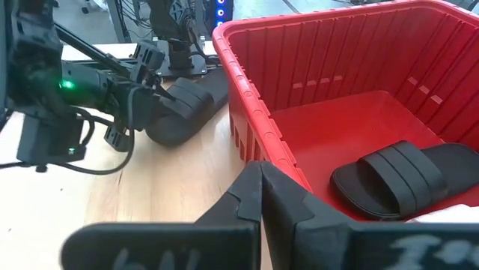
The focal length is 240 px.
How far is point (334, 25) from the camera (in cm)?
43.8
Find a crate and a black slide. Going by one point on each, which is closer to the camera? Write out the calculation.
Crate: pixel (353, 77), depth: about 54.2 cm
Black slide: pixel (405, 177), depth: about 35.4 cm
Compare the depths: 35.4 < 54.2
Closer to the camera: black slide
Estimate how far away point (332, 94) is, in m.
0.56
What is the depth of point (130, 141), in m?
0.39
